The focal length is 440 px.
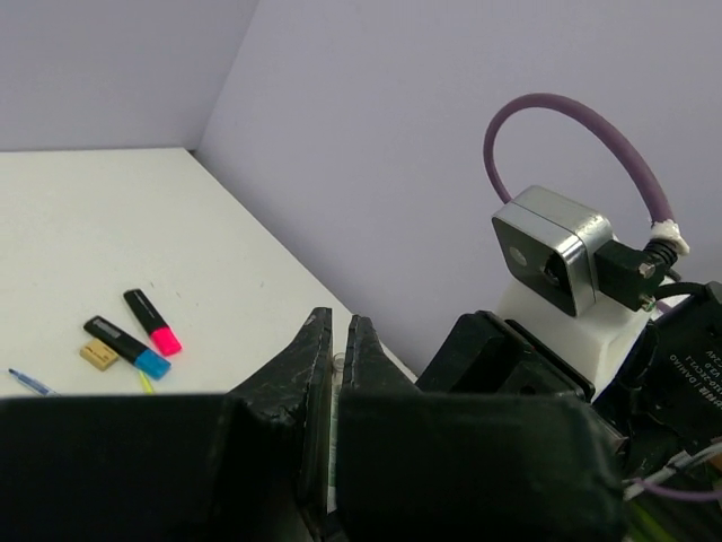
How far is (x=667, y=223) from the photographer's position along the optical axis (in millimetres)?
160

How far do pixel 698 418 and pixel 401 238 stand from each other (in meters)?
0.599

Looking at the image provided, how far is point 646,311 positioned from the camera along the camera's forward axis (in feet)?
0.527

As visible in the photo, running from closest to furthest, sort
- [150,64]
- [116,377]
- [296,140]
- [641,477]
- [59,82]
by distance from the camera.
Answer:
[641,477], [116,377], [59,82], [150,64], [296,140]

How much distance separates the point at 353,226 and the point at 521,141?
1.048 ft

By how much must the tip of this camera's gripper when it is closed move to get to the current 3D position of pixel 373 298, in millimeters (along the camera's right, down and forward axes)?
(30, 28, 690)

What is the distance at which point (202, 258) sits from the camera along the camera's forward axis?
0.706m

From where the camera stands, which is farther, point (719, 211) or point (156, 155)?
point (156, 155)

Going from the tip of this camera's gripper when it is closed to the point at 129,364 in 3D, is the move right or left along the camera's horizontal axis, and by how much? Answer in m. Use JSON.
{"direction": "left", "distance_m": 0.262}

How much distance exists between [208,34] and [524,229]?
30.33 inches

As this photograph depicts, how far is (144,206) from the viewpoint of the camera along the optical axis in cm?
71.8

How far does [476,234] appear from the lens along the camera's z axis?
0.720 metres

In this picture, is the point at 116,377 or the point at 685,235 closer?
the point at 116,377

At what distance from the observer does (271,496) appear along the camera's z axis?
0.057 meters

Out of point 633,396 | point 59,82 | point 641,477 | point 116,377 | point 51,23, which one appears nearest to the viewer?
point 633,396

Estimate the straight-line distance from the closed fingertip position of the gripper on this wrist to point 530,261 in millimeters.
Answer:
83

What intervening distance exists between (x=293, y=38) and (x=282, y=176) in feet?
0.796

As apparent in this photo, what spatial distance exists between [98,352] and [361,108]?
53.9 centimetres

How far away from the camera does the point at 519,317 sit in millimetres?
200

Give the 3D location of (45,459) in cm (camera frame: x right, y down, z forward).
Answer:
(-2.2, 1.3, 3.1)

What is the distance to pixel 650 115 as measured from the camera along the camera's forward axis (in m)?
0.572

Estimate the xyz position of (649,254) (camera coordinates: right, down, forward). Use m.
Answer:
(0.103, -0.007, 0.157)

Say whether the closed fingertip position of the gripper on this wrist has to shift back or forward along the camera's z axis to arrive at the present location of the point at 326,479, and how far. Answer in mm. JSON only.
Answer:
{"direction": "back", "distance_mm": 50}

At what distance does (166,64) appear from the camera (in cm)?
73.2

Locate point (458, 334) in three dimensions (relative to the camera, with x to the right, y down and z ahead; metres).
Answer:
(0.043, 0.026, 0.196)

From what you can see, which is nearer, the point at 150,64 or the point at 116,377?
the point at 116,377

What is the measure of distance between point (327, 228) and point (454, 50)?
37.0 cm
